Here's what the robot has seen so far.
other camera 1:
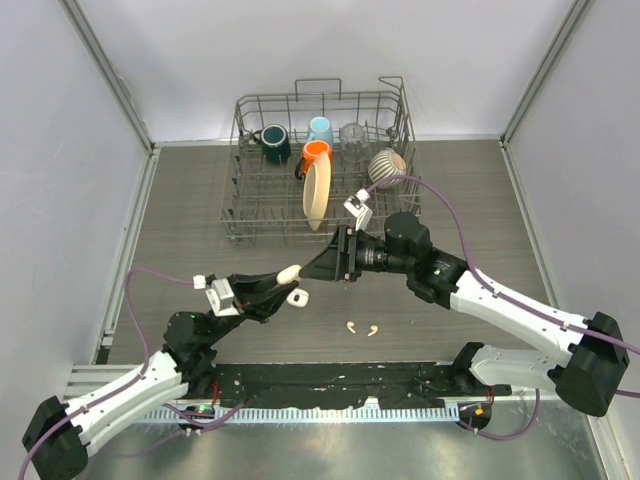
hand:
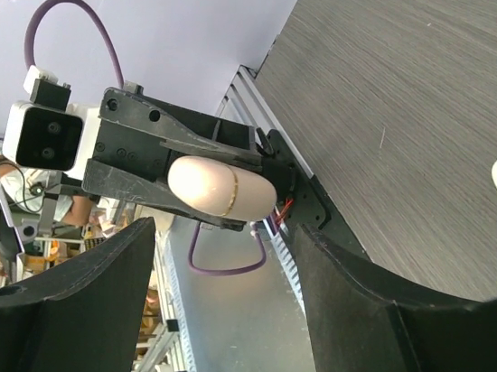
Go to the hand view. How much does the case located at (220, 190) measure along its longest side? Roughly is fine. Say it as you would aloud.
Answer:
five centimetres
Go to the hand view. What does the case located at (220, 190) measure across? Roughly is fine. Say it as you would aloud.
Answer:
two centimetres
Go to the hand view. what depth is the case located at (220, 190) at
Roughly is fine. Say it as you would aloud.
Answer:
fifteen centimetres
